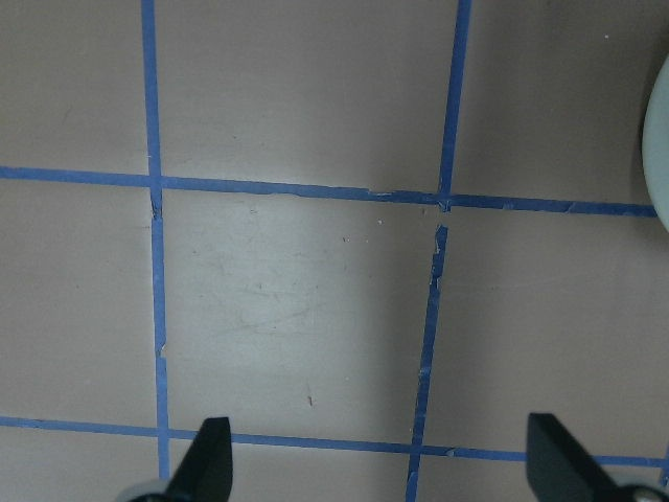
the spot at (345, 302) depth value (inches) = 17
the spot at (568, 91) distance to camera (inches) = 15
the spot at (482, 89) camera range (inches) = 15
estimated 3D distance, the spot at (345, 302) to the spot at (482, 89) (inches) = 8
